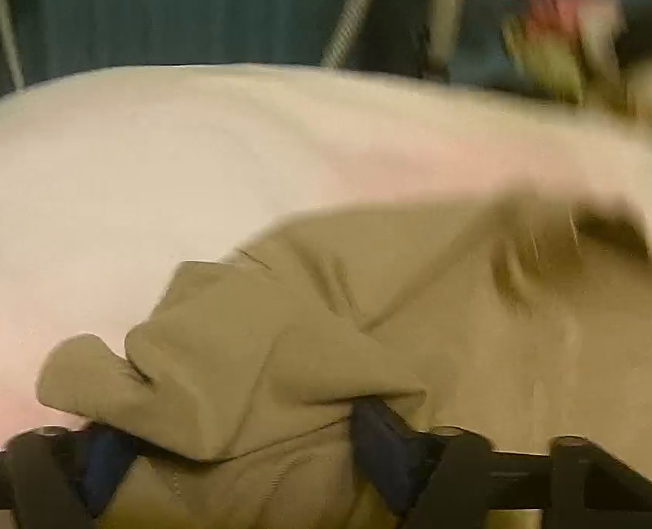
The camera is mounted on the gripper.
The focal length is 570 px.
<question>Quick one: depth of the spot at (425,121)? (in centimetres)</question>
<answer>38 cm</answer>
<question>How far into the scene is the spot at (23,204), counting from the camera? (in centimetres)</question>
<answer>25 cm</answer>
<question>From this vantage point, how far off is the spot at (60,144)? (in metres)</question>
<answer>0.30 m</answer>
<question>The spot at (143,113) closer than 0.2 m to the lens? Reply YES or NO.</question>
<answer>NO</answer>
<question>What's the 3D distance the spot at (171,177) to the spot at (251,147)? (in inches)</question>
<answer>2 in</answer>
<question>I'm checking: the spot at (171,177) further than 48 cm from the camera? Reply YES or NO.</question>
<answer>NO</answer>
